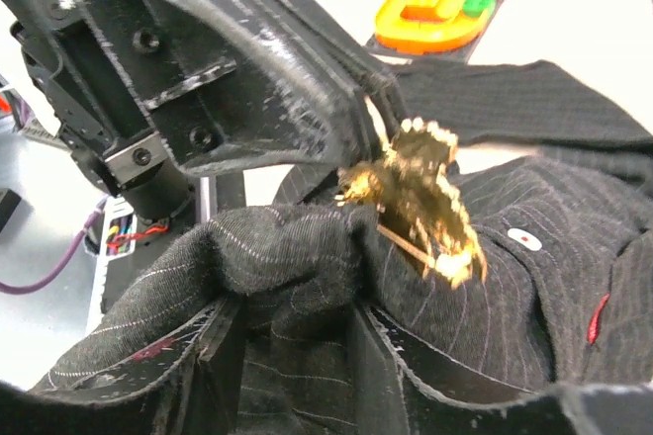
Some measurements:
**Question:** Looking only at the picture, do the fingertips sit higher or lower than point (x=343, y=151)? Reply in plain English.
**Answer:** The fingertips are lower in the picture.

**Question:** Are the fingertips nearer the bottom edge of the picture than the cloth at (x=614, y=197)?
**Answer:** Yes.

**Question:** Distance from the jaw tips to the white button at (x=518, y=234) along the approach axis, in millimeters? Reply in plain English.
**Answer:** Counting only the direction the gripper points, the white button at (x=518, y=234) is ahead of the jaw tips by 77 mm.

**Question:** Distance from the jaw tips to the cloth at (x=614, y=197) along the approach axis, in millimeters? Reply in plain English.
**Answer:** Counting only the direction the gripper points, the cloth at (x=614, y=197) is ahead of the jaw tips by 130 mm.

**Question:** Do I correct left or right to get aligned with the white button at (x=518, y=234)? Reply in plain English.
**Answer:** To grasp the white button at (x=518, y=234), the jaws have to slide right.

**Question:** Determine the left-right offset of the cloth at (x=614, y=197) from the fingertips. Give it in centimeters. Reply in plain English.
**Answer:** The left/right displacement of the cloth at (x=614, y=197) relative to the tool tip is 21.8 cm right.

